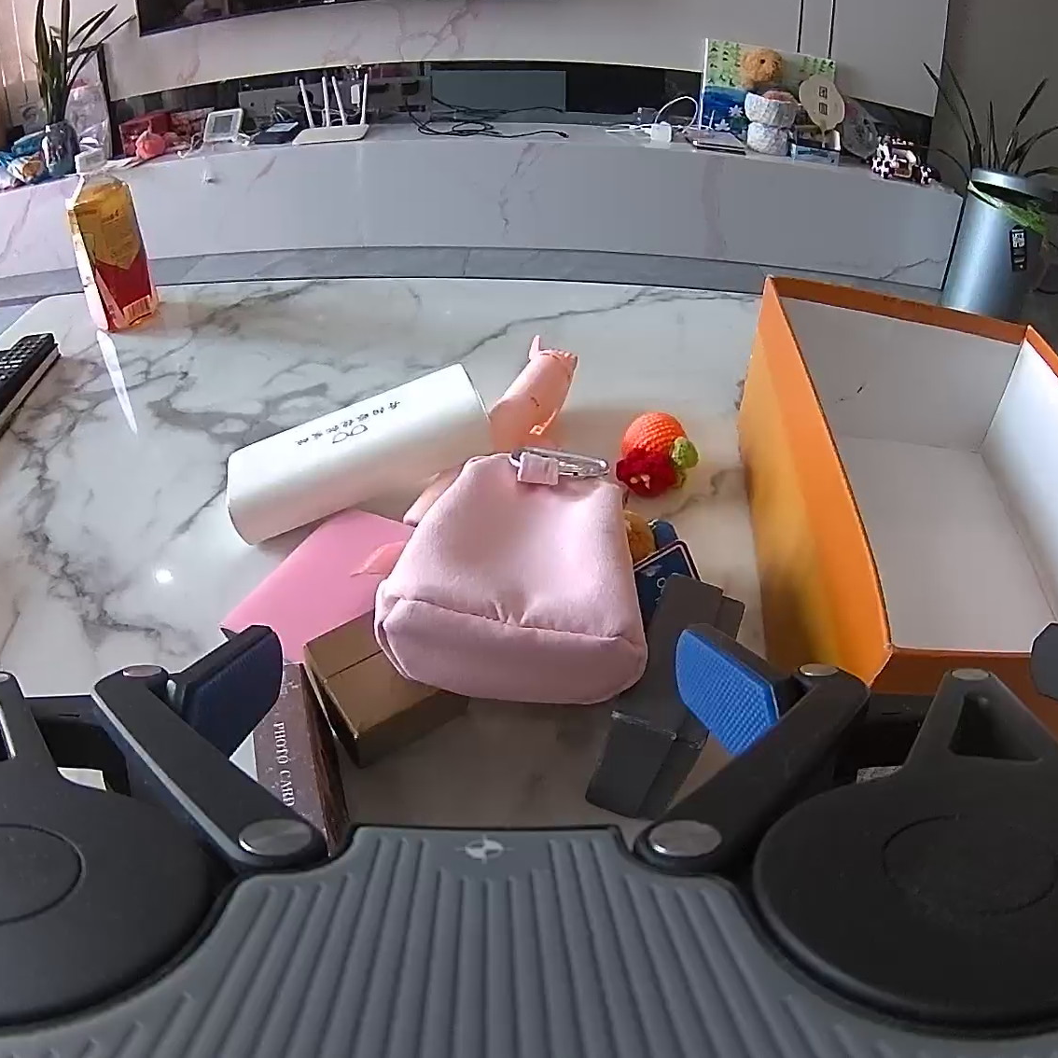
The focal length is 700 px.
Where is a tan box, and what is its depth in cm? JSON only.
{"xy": [379, 710], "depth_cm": 25.4}
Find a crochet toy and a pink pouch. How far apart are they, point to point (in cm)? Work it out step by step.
Crochet toy: pixel (659, 453), depth ≈ 40.5 cm
Pink pouch: pixel (508, 596), depth ≈ 22.3 cm
Difference across the image ≈ 10.8 cm
Depth difference = 40.5 - 22.3 = 18.2 cm
Total distance = sqrt(difference across the image^2 + depth difference^2) = sqrt(10.8^2 + 18.2^2) = 21.2 cm
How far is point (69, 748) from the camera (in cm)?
8.1
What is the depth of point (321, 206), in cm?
178.1
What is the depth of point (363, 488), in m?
0.387
